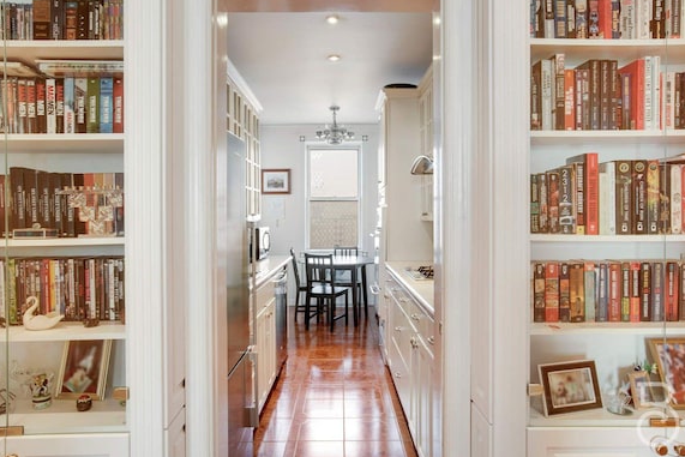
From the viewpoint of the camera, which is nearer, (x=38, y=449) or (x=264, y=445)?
(x=38, y=449)

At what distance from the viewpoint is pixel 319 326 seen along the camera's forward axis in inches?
233

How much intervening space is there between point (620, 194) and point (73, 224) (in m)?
1.89

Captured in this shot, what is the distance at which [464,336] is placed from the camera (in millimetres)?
1513

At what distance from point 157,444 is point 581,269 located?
1.48 metres

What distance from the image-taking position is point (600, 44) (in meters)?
1.41

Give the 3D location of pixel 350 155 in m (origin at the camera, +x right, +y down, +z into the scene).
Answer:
(0.13, -1.18, 6.89)

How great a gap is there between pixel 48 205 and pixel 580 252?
1.89 meters

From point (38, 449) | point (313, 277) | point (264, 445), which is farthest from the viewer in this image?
point (313, 277)

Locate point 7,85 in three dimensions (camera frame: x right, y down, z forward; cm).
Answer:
(-113, -48, 141)

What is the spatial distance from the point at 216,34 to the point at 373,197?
5349 mm

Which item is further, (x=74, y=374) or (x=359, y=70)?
(x=359, y=70)

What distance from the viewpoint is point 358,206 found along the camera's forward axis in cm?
689

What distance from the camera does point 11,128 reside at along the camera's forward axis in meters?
1.41

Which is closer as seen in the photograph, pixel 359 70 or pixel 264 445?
pixel 264 445

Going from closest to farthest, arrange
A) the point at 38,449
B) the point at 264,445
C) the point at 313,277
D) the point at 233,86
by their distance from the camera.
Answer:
the point at 38,449 < the point at 264,445 < the point at 233,86 < the point at 313,277

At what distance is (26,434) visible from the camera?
132 centimetres

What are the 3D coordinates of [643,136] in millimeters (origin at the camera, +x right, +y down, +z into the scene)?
(994, -306, 1430)

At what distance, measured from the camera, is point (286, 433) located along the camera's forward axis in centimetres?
305

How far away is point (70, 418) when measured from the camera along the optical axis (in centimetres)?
139

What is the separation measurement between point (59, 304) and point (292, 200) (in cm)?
534

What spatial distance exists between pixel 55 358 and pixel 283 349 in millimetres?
2989

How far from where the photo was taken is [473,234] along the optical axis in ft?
4.81
